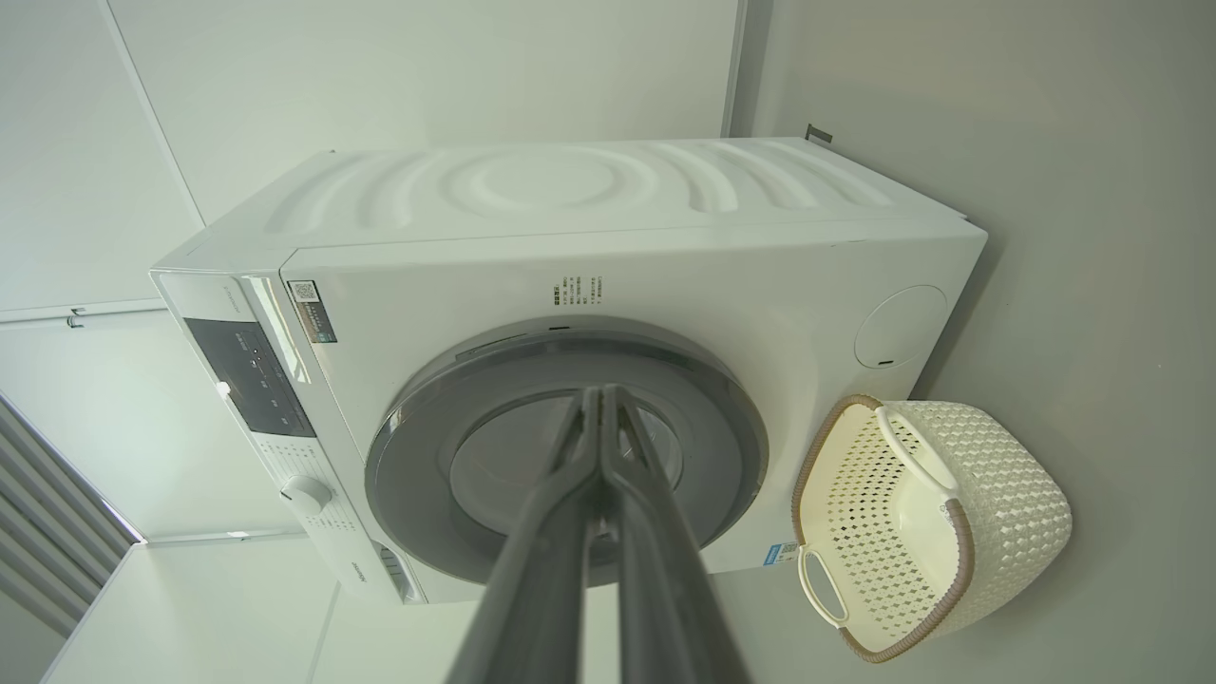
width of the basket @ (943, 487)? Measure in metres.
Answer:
0.309 metres.
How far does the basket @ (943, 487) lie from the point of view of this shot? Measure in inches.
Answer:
15.8 inches.
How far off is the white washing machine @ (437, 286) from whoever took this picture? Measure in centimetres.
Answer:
41.3 centimetres.
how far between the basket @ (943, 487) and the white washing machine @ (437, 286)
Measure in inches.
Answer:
18.5 inches.
